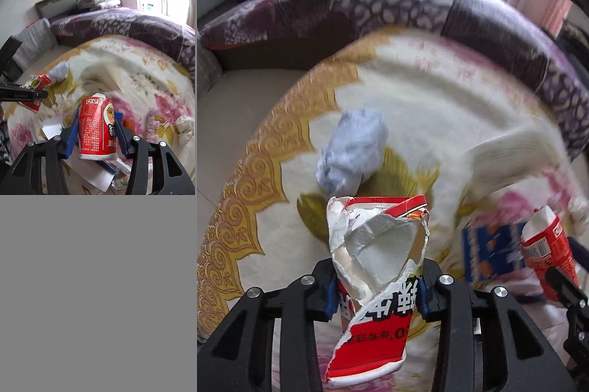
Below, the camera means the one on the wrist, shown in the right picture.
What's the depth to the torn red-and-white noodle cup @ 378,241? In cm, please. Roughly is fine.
7 centimeters
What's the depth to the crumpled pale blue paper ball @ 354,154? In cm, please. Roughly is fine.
13 centimeters
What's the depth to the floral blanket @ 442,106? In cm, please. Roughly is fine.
22 centimeters
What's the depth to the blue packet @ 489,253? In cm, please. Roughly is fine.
16 centimeters
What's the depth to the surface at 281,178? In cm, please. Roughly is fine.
17 centimeters
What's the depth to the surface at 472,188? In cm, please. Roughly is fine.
19 centimeters
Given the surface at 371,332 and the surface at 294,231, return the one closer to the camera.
the surface at 371,332
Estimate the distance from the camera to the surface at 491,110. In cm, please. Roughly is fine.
22 centimeters
